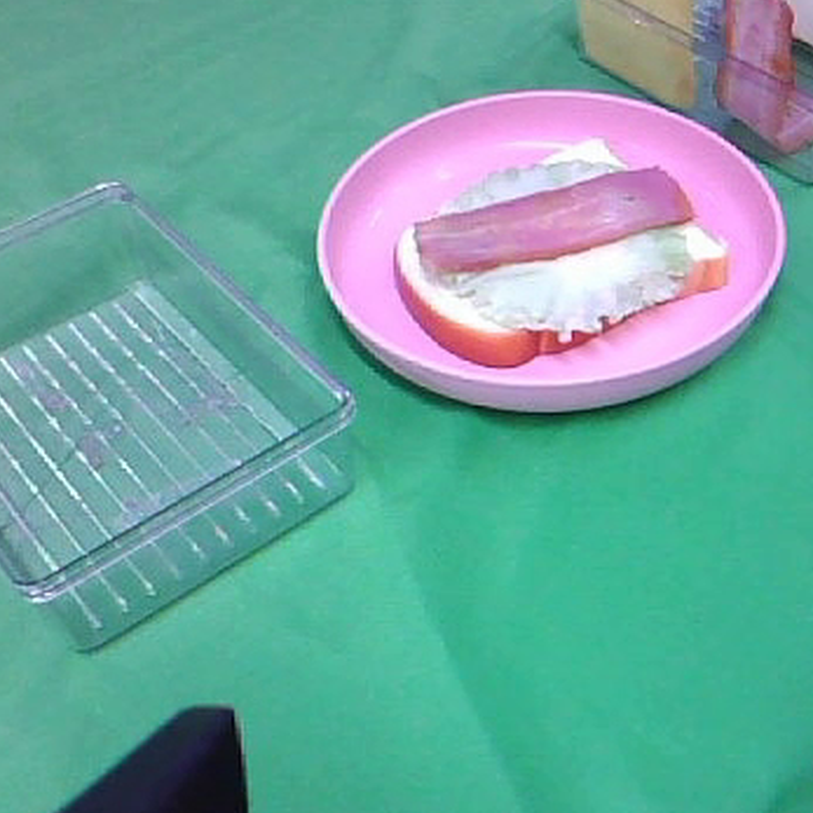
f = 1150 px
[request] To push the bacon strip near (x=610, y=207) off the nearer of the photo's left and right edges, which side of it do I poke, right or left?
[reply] Left
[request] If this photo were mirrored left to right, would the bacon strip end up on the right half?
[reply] No
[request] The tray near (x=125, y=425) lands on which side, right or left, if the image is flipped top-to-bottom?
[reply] Left
